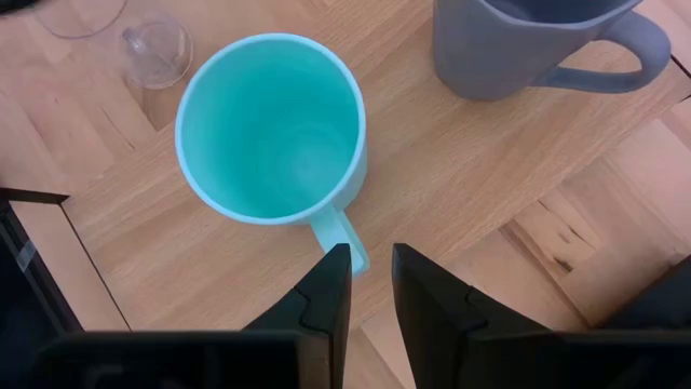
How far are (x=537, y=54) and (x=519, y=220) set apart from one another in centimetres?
14.4

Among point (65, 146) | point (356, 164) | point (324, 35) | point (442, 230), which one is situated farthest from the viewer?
point (65, 146)

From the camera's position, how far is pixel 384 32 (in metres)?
0.24

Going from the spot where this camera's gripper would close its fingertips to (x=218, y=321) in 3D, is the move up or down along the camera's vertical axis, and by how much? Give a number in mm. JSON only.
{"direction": "down", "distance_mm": 65}

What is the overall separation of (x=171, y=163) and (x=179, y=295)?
93mm

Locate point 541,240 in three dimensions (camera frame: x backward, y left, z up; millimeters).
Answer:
(-262, -148, -32)

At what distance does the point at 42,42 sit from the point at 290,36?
12.56 inches

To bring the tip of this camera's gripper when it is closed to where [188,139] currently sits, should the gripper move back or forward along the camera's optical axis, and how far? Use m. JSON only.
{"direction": "forward", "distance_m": 0.049}

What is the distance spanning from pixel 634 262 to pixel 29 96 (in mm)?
527

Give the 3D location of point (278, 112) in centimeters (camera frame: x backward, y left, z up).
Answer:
(-21.0, 4.0, 5.1)

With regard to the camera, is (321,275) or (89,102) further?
(89,102)

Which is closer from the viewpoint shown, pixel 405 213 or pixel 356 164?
pixel 356 164

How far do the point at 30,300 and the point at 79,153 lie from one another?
13.4cm

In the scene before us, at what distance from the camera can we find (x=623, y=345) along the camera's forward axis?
0.04 metres

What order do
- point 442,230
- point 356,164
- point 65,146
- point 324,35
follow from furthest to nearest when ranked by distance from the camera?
point 65,146 > point 324,35 > point 442,230 > point 356,164

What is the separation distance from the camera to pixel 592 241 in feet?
0.85

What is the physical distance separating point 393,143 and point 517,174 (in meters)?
0.08

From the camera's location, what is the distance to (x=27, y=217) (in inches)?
12.18

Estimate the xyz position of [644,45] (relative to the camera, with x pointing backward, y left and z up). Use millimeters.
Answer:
(-145, -125, 63)

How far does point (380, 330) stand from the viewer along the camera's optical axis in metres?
0.27

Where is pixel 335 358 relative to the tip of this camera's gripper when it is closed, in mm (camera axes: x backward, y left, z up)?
(36, 13, -15)

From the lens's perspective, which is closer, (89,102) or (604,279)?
(604,279)

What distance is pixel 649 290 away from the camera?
237 millimetres

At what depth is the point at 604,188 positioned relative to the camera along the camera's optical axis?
0.858 feet

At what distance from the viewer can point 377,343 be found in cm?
26.5

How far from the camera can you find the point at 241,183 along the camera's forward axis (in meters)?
0.20

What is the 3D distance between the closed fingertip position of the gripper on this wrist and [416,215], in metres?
0.13
